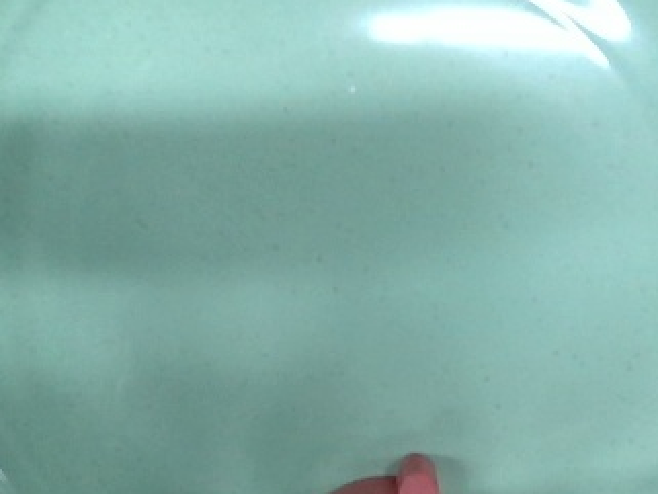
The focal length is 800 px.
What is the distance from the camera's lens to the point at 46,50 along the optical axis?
0.478 feet

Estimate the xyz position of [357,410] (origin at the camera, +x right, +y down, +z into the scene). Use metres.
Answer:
(0.006, 0.032, 0.154)

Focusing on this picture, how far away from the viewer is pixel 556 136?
0.139 m

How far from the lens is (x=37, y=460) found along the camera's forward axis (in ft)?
0.524

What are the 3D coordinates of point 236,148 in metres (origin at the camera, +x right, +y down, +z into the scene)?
(-0.016, -0.017, 0.146)

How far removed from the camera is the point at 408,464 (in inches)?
5.99

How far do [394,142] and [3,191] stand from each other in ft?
0.236

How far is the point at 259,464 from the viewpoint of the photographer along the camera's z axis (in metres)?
0.158

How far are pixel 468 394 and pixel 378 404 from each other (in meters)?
0.018

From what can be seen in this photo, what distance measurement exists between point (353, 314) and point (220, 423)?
3.4 cm

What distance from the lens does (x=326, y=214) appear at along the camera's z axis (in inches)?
5.79

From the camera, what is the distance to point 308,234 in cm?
14.8

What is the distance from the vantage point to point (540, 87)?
5.44 inches

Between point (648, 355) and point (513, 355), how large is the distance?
2.6 cm

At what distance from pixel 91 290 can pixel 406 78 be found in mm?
71

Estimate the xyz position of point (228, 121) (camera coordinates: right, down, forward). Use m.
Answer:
(-0.017, -0.022, 0.146)

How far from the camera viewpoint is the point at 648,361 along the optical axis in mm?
145

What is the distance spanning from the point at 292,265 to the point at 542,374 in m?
0.052
